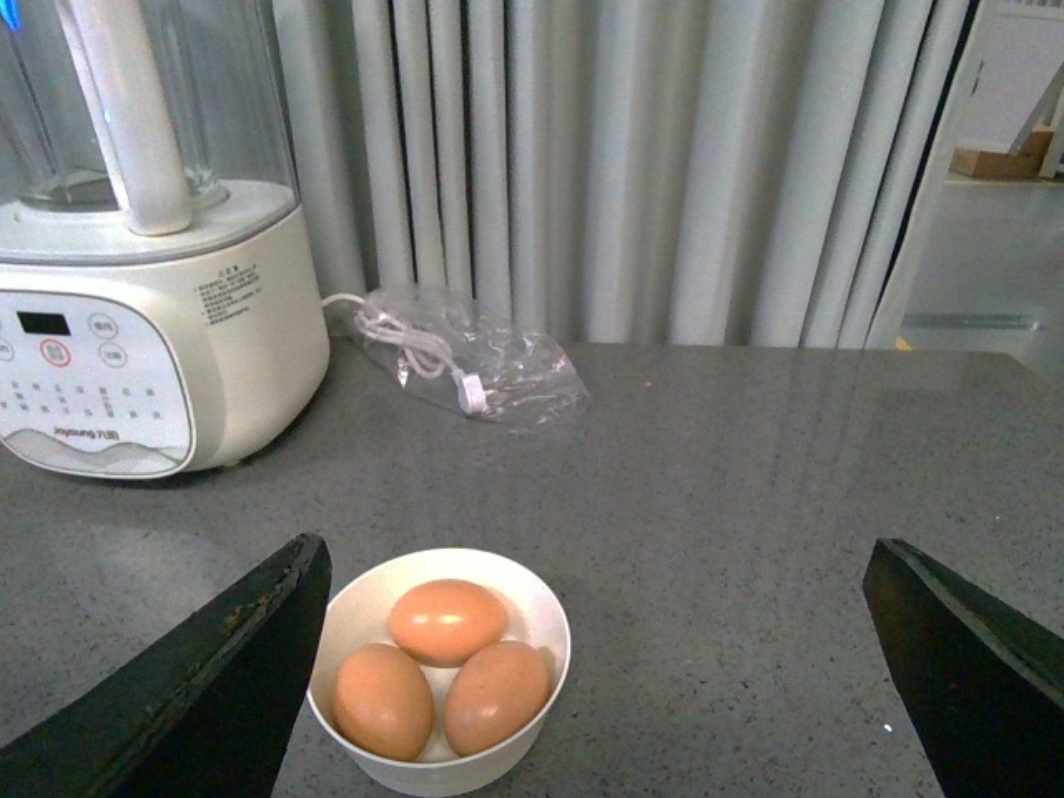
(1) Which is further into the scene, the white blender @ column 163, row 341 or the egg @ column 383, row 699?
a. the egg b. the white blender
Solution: b.
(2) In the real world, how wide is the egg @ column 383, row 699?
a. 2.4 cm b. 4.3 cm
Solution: b.
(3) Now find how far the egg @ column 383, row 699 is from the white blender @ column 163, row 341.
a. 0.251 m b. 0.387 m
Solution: a.
